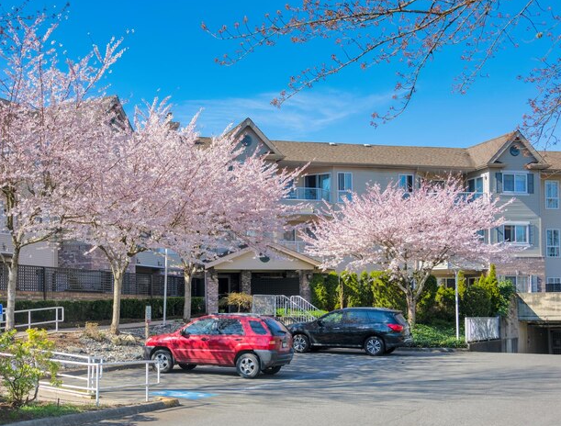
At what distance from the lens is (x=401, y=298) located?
38047 millimetres

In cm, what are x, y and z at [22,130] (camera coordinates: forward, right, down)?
(1948, -660, -210)

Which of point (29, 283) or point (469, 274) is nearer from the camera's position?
point (29, 283)

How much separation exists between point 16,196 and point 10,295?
8.74 feet

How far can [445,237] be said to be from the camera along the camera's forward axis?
33021 millimetres

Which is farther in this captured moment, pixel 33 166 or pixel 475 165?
pixel 475 165

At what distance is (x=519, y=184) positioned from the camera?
160 ft

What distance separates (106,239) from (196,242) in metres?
3.67

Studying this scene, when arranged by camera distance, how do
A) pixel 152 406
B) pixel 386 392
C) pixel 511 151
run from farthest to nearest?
pixel 511 151, pixel 386 392, pixel 152 406

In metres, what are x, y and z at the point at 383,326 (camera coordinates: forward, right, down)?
(25.68, 3.46, 3.82)

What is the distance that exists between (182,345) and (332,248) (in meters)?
17.2

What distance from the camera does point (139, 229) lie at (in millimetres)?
22534

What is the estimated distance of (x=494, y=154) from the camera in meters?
47.6

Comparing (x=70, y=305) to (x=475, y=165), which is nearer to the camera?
(x=70, y=305)

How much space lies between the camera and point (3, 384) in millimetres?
11743

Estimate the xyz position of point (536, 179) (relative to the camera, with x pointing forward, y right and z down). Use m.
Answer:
(49.02, 16.46, -2.15)

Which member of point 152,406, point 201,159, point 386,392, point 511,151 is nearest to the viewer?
point 152,406

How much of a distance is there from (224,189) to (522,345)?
22.6 m

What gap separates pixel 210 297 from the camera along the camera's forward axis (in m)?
39.7

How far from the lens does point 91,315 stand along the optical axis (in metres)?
31.6

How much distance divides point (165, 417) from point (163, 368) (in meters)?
7.06

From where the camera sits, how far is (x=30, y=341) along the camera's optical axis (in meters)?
11.7

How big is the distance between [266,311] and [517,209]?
20.2m
